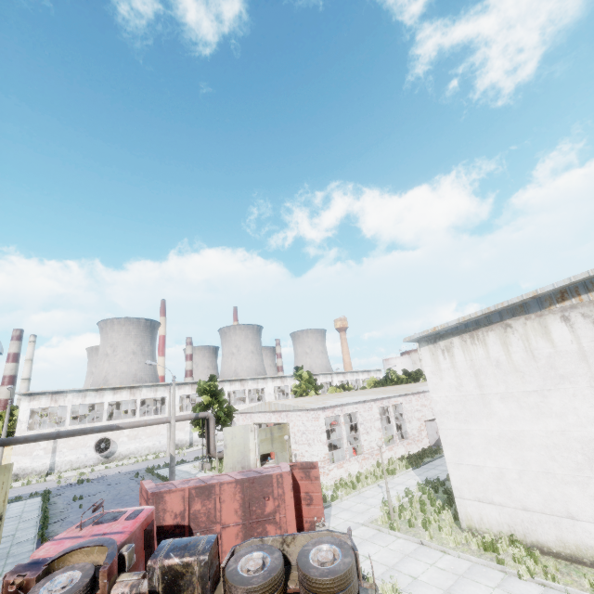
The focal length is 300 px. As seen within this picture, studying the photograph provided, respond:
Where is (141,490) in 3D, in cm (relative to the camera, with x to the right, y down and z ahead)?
(-702, 874, 1341)

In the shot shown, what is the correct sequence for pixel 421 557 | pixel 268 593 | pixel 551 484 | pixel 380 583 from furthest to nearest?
pixel 421 557 > pixel 551 484 > pixel 380 583 > pixel 268 593

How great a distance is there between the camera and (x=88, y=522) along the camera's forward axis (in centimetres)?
1852

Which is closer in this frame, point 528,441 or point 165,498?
point 528,441

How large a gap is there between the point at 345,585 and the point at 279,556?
1535mm

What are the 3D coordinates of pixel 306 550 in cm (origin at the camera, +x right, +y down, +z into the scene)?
(22, 577, 675)

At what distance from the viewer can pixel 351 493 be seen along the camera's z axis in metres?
18.2

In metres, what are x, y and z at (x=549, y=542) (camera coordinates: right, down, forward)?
(8.56, 8.31, 10.05)

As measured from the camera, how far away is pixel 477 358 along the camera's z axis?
488 inches

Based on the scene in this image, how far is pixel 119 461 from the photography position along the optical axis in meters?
40.5

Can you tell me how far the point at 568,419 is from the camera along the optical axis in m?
10.0

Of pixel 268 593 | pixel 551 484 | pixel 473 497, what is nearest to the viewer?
pixel 268 593

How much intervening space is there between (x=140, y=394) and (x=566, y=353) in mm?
49028

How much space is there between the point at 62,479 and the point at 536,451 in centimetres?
4361

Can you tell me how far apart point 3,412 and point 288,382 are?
5071 cm

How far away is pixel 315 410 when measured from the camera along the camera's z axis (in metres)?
21.5

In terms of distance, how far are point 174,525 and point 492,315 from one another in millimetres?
14916

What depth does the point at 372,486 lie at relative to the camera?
61.5ft

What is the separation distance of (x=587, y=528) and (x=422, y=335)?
783 centimetres

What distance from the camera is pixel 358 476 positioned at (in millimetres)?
20469

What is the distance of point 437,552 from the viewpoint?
11.0 metres

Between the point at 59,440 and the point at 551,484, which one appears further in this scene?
the point at 59,440

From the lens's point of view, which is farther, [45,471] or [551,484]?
[45,471]
